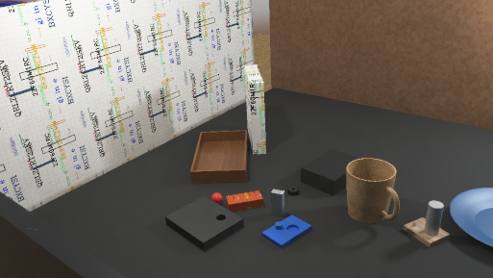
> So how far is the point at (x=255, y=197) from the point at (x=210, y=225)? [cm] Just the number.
13
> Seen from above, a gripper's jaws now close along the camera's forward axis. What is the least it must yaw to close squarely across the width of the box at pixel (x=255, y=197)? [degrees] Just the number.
14
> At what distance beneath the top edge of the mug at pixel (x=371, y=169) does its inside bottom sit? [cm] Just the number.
10
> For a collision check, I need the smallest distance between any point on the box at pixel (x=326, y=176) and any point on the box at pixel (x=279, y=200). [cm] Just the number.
13
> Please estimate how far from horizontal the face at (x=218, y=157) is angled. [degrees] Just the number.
0
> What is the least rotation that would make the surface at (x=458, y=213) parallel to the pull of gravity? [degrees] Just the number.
66
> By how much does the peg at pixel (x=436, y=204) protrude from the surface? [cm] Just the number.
6
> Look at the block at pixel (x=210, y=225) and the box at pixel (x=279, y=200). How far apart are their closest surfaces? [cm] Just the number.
7
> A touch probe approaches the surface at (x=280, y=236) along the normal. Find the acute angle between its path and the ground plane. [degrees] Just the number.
89
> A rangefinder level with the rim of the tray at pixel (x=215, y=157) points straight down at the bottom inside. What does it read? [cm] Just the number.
3
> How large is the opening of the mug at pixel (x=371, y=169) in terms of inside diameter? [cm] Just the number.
9
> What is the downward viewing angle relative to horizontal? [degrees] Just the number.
26
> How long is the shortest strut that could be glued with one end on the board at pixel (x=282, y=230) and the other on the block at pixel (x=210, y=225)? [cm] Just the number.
5
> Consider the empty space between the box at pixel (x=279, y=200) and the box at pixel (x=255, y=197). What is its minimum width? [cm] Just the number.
3
